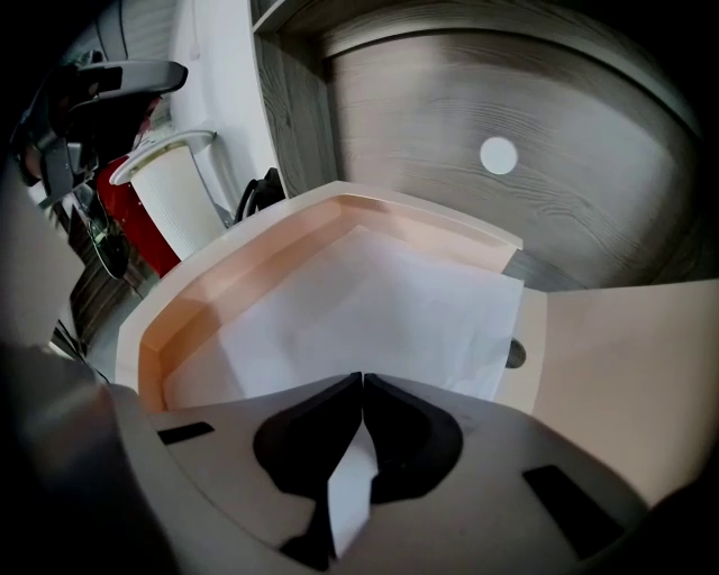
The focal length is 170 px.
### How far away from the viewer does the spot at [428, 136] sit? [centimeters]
Somewhere near 18.9 cm.

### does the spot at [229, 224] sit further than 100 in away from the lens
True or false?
False

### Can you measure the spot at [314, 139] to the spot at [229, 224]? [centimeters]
roughly 172.8 cm

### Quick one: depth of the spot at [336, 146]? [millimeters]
The spot at [336, 146] sits about 294 mm away.

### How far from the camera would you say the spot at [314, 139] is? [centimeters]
It's roughly 26.0 cm from the lens.

